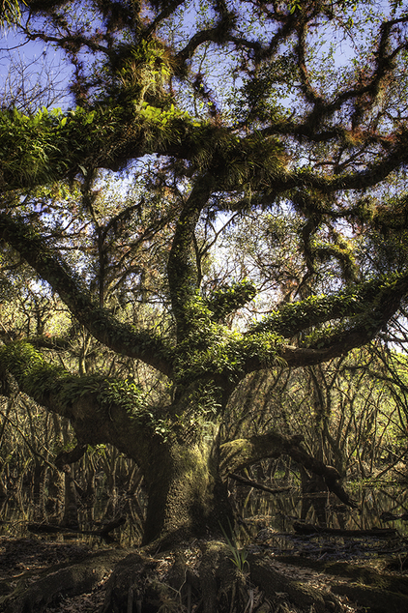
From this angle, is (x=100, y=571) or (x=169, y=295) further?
(x=169, y=295)

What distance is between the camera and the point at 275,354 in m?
8.15

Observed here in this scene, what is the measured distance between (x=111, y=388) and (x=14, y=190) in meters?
4.30

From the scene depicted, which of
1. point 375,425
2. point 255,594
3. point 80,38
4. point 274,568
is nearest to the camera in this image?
point 255,594

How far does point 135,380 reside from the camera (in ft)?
43.6

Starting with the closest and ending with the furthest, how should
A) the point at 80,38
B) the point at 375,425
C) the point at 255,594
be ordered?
the point at 255,594 < the point at 80,38 < the point at 375,425

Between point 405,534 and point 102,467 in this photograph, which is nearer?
point 405,534

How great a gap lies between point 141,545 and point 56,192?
6902 mm

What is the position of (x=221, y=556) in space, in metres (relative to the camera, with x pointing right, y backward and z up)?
(0.21, -5.13, -3.04)

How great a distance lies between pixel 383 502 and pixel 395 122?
37.2ft

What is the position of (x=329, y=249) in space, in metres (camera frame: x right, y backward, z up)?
(3.21, -10.94, 1.48)

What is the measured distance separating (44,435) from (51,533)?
5.89 metres

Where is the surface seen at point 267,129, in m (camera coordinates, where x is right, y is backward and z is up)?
(1.45, -9.68, 4.14)

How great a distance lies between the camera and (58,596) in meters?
4.48

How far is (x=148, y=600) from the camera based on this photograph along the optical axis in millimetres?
4381

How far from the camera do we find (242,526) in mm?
9300

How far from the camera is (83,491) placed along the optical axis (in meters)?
14.1

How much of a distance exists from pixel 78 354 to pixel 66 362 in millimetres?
4258

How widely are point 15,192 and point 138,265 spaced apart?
176 inches

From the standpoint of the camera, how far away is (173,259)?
369 inches

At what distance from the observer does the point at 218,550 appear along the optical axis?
5320 mm

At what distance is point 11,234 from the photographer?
26.9ft

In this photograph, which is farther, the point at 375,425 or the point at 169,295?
the point at 375,425
